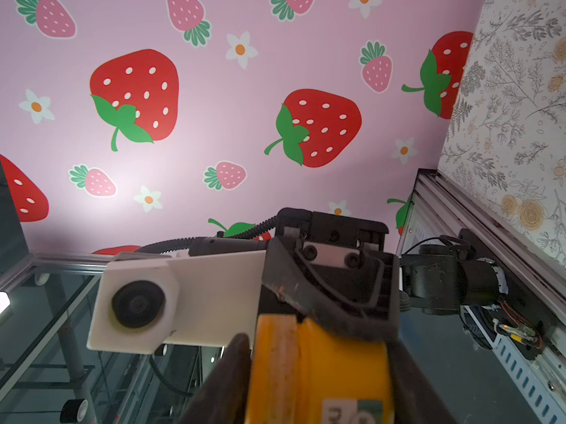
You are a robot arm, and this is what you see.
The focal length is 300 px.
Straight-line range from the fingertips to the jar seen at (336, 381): 1.0 inches.
